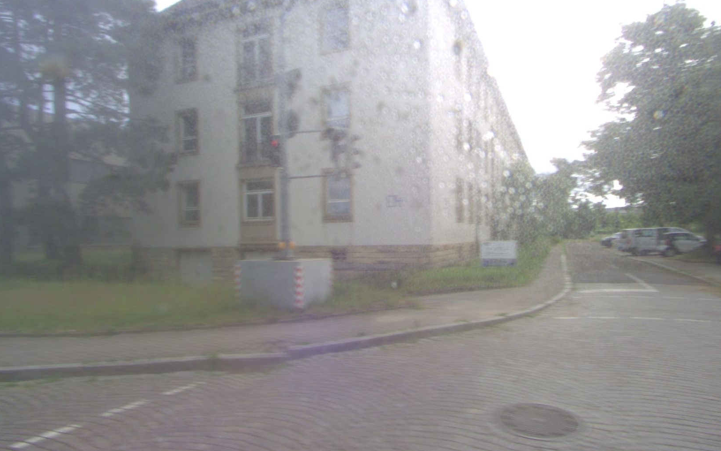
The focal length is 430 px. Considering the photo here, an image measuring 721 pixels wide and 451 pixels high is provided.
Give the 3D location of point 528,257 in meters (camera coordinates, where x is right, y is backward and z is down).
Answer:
(8.48, -21.47, 1.57)

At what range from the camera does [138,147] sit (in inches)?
772

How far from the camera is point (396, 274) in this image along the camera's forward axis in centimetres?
1575

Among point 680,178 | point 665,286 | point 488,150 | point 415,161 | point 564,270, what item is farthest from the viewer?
point 488,150

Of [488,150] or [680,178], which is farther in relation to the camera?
[488,150]

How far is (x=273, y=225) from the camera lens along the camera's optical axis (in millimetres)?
20202

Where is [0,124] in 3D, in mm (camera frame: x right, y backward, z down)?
(-16000, -20252, -4293)

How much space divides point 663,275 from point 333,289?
13.5 metres

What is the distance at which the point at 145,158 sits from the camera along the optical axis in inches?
742

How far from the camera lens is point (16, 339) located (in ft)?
22.9

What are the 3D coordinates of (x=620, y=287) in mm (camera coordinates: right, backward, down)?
(7514, -12093, 1727)

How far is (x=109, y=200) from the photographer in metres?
17.0

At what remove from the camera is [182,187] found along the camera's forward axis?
2272cm

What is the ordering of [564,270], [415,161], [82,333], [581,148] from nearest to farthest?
[82,333], [415,161], [564,270], [581,148]

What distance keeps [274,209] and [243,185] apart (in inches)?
120

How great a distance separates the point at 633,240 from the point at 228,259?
2686 centimetres

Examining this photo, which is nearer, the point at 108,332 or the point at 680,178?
the point at 108,332

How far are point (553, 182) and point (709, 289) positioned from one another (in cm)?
2215

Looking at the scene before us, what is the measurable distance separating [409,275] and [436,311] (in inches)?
261

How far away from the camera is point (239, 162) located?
21090 millimetres

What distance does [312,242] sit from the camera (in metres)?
19.4

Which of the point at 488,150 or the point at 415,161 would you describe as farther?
the point at 488,150

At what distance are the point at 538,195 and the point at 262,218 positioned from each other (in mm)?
22691
